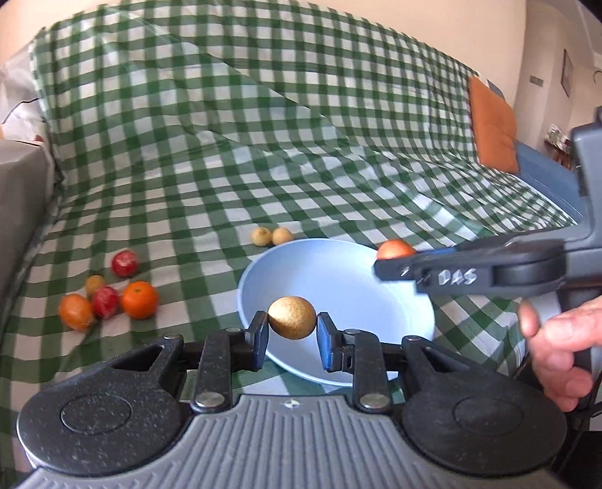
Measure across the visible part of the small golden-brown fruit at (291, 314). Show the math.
Real size ≈ 2.3 cm
Edge pixels: (290, 339), (292, 296)
Size in pixels = sqrt((292 - 290)^2 + (339 - 296)^2) = 43 px
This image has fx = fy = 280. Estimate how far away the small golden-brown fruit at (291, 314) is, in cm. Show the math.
Distance = focal length * real size / size in pixels = 280 * 2.3 / 43 = 15.0 cm
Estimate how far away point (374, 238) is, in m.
0.421
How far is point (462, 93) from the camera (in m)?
0.866
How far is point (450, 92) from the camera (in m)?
0.837
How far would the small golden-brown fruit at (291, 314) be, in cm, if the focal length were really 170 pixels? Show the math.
Distance = focal length * real size / size in pixels = 170 * 2.3 / 43 = 9.1 cm
